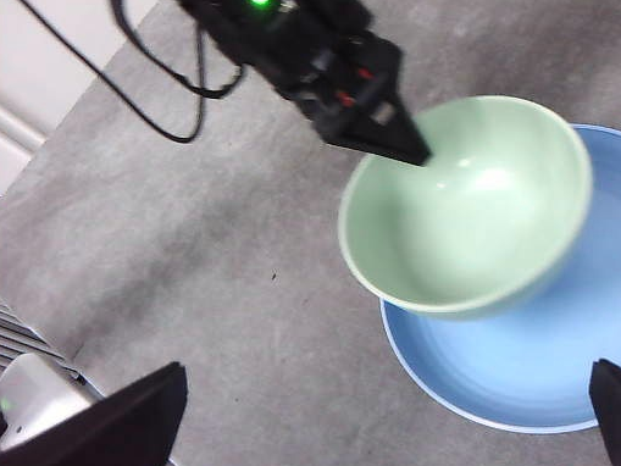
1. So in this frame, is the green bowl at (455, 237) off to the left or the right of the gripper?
right
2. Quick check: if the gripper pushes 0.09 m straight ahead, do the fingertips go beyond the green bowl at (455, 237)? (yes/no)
no
